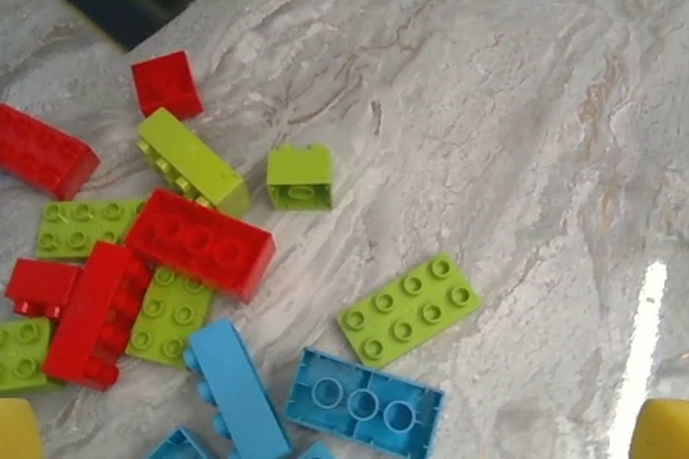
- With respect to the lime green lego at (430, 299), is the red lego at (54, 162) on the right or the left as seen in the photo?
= left
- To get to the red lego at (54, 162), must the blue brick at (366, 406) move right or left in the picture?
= left
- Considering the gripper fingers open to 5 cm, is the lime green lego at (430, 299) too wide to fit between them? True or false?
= false
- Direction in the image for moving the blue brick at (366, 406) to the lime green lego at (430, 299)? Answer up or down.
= up
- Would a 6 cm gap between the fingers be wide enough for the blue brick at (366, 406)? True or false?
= true
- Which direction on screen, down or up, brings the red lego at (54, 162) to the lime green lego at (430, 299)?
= down
